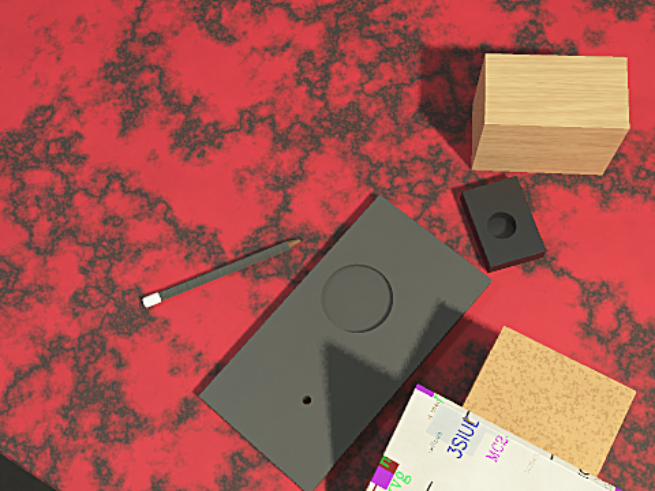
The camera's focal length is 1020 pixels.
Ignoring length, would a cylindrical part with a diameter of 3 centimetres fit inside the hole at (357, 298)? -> Yes.
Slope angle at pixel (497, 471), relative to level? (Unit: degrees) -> 48
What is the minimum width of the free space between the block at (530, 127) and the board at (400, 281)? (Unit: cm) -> 7
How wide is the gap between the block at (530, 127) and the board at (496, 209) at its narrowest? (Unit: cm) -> 1
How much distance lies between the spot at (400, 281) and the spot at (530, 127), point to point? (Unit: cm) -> 15
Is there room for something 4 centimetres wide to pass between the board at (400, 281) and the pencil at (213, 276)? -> No.
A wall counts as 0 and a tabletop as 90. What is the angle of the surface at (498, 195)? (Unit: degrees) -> 90
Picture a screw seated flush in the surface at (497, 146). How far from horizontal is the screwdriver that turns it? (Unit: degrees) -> 0
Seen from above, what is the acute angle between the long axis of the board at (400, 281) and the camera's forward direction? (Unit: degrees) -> 44
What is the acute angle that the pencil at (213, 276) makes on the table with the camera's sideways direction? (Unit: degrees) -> 23
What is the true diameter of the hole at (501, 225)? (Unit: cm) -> 2
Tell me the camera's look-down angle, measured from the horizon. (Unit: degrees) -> 71
